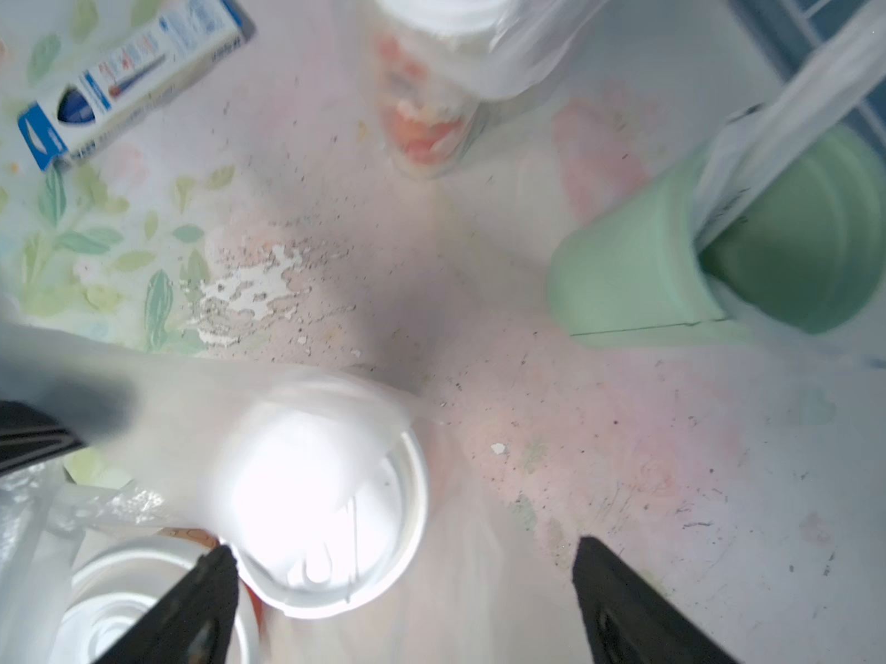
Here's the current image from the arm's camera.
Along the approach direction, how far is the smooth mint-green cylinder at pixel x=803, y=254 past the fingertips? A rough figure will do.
~16 centimeters.
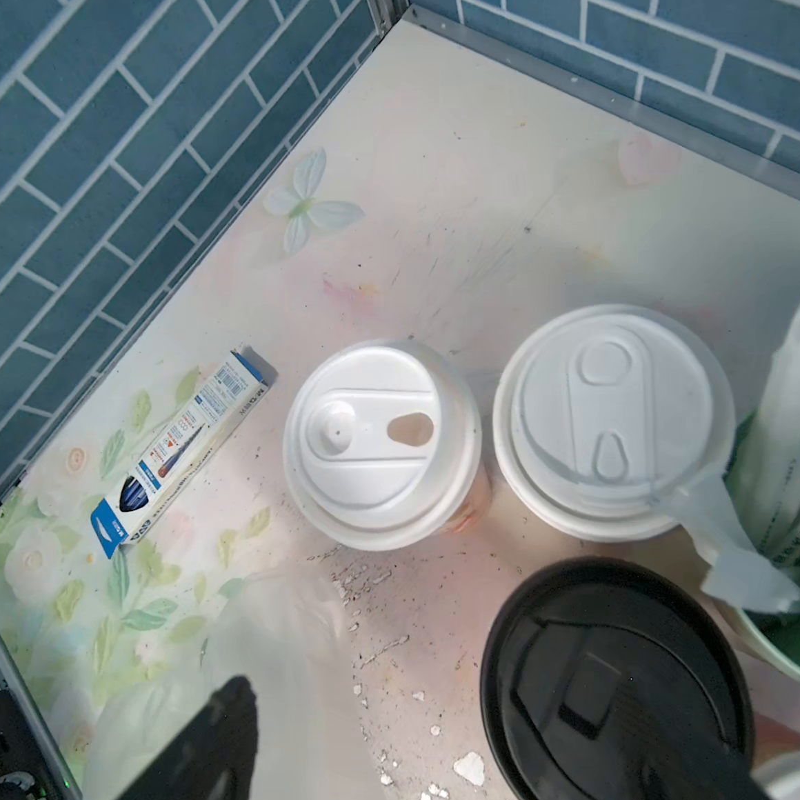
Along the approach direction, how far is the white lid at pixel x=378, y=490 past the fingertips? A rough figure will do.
~10 centimeters.
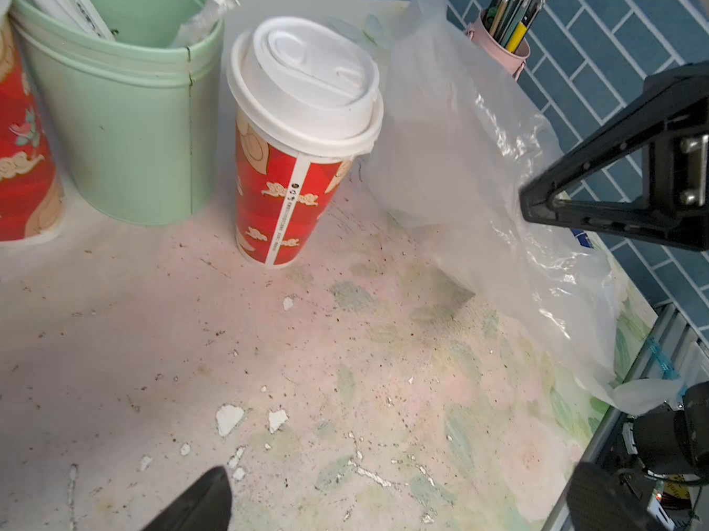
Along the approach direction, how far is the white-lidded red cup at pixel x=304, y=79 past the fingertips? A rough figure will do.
~15 centimeters.
